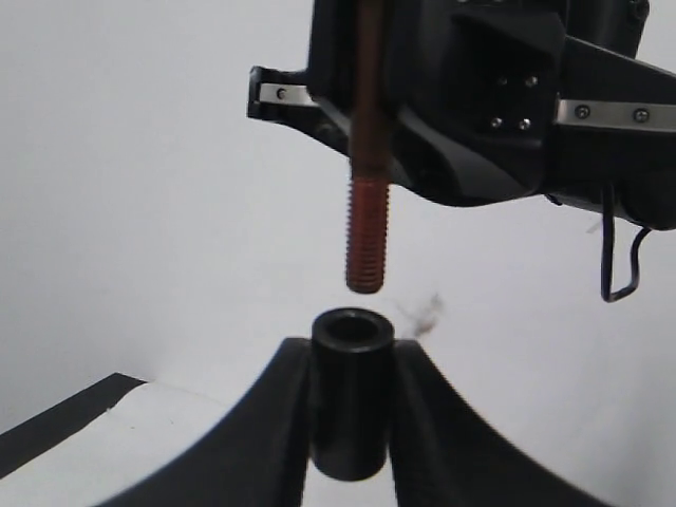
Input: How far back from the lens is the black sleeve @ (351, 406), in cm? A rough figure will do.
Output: 10
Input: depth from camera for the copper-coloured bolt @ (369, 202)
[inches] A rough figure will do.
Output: 4
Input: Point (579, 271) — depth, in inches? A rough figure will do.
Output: 25
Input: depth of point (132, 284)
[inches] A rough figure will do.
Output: 33
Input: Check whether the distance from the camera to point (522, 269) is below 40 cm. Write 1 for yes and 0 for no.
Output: 0
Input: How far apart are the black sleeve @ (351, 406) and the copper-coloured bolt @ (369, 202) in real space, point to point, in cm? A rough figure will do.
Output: 4
